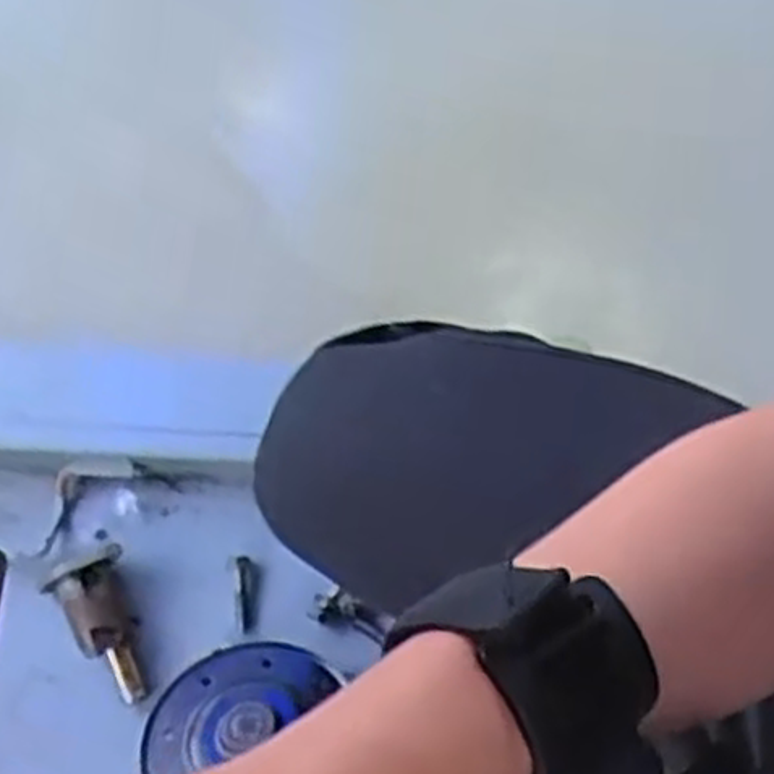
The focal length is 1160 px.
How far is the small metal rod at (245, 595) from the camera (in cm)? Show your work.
Endpoints: (244, 555), (244, 634)
Physical size ~ 4.7 cm
Size in pixels = 634 - 555 = 79 px
Depth = focal length * physical size / size in pixels = 1160 * 4.7 / 79 = 69.0 cm
